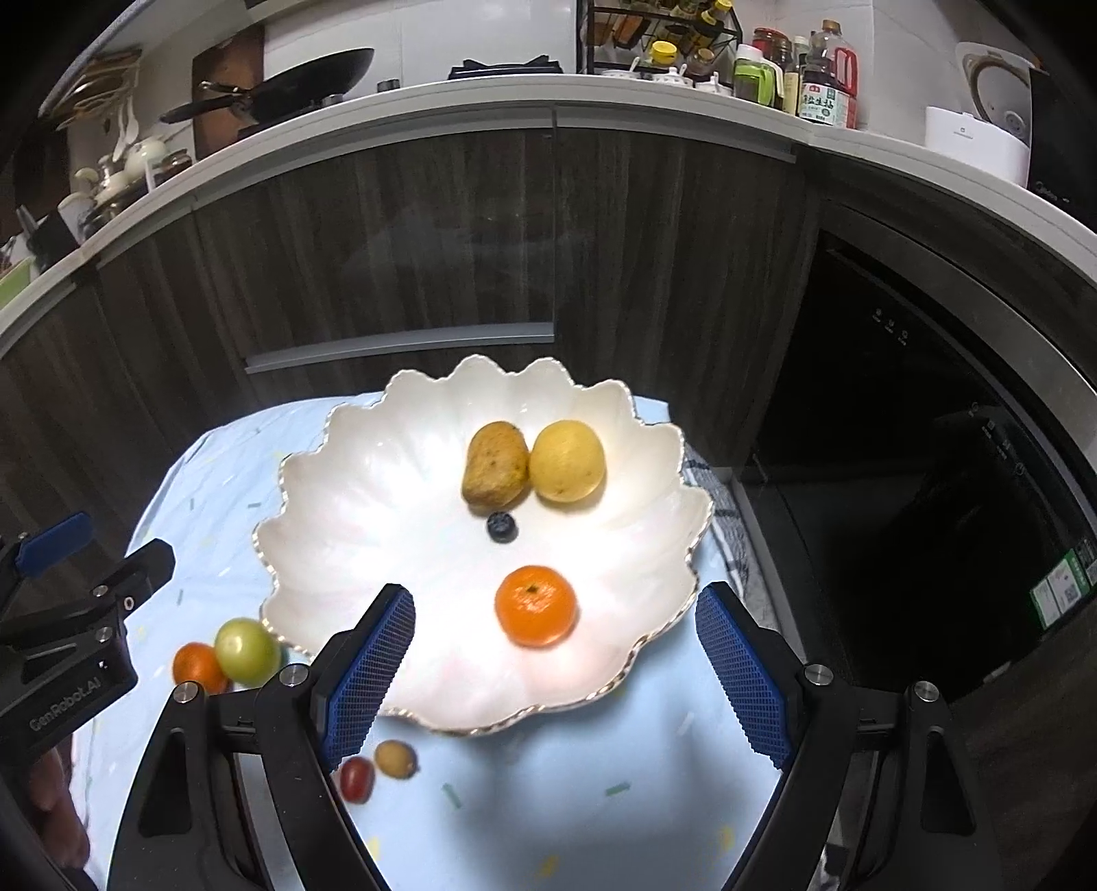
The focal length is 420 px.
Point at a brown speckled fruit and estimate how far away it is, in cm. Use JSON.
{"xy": [496, 465], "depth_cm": 29.5}
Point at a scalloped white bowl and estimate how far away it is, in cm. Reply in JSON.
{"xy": [330, 549], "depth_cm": 26.3}
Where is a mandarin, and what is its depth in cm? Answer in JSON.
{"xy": [537, 605], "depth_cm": 21.9}
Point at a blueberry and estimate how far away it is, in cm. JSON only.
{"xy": [502, 526], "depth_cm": 28.4}
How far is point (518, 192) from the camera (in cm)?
47.7
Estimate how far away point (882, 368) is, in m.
0.398
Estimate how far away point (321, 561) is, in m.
0.251
